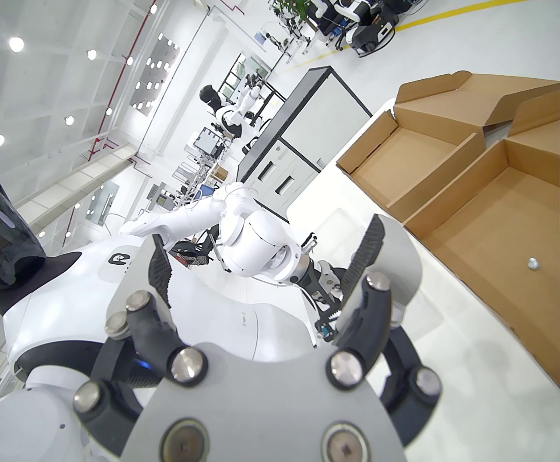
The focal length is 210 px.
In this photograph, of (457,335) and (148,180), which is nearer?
(457,335)

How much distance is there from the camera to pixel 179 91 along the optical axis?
526.0cm

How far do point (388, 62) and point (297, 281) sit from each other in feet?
9.768

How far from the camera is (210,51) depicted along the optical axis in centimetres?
490.8

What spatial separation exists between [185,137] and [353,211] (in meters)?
6.158

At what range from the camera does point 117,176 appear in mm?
5720

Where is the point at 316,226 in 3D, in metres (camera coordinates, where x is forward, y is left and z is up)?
(0.733, -0.165, -0.007)

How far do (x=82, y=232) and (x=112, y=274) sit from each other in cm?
728.3

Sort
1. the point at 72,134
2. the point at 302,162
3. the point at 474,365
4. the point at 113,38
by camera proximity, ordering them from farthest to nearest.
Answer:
the point at 72,134 > the point at 113,38 > the point at 302,162 > the point at 474,365

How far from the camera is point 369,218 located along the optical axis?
55.5 centimetres

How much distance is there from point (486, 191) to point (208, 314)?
59.3cm

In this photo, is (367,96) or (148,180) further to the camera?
(148,180)

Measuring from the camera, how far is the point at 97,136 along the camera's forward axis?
5453mm

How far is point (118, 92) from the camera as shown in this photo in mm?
5282

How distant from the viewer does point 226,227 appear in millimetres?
361

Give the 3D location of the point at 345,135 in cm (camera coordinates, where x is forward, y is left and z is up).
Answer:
(105.4, -39.2, 45.6)

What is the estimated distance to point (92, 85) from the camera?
4605mm

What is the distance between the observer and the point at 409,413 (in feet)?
0.180

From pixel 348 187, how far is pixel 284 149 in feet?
1.469

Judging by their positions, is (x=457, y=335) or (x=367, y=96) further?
(x=367, y=96)

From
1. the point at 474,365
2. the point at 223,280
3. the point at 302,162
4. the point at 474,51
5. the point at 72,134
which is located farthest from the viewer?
the point at 72,134

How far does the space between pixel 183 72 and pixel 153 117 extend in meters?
1.389

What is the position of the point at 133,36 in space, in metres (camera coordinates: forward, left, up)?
(4.788, 3.262, 4.586)
